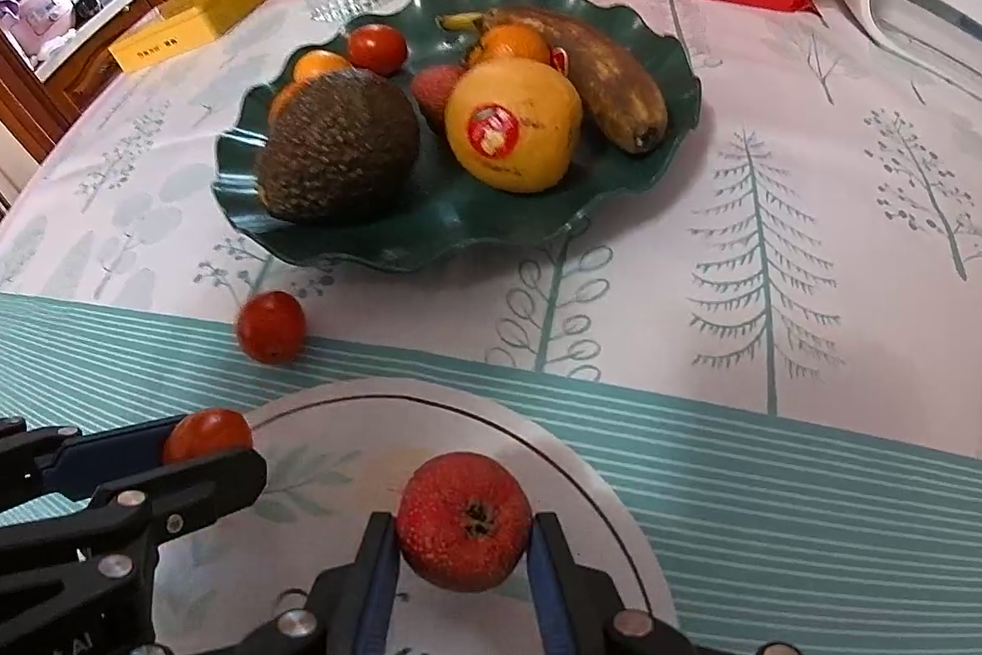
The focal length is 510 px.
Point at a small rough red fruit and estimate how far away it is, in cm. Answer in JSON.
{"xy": [462, 518], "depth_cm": 10.8}
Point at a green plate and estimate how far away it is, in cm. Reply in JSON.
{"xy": [449, 210], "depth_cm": 19.8}
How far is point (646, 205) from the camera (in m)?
0.188
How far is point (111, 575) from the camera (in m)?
0.073
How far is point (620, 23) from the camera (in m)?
0.219
